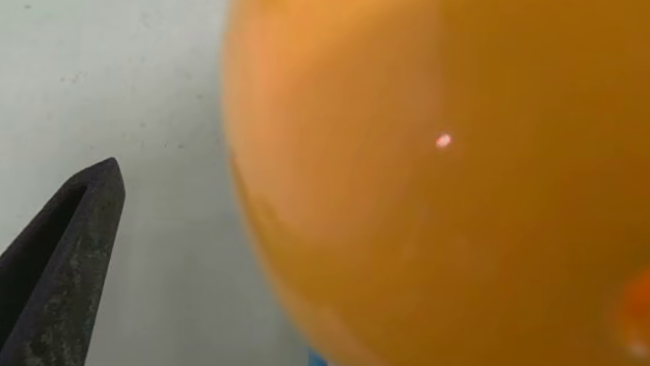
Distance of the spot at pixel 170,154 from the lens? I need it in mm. 157 millimeters.
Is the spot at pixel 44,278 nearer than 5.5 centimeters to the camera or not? Nope.
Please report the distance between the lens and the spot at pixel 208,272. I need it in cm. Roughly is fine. 15 centimeters.
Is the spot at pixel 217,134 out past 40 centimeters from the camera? Nope.
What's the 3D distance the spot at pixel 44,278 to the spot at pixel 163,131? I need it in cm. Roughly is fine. 8 centimeters.
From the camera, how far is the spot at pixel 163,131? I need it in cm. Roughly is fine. 16 centimeters.
